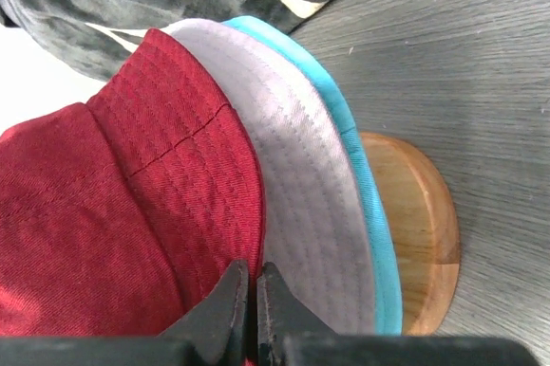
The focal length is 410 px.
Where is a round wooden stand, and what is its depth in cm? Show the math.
Pixel: (417, 200)
Opposite edges: (401, 141), (440, 324)
Apparent span = sqrt((440 - 401)^2 + (324 - 141)^2) = 187 px
Physical span ≈ 11.0 cm
Depth = focal length * physical span / apparent span = 410 * 11.0 / 187 = 24.1 cm
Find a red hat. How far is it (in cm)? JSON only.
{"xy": [67, 233], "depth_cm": 15.1}
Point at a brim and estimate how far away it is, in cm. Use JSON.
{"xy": [316, 238], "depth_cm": 15.1}
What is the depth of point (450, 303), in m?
0.231
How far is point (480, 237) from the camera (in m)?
0.216
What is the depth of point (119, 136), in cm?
16.9
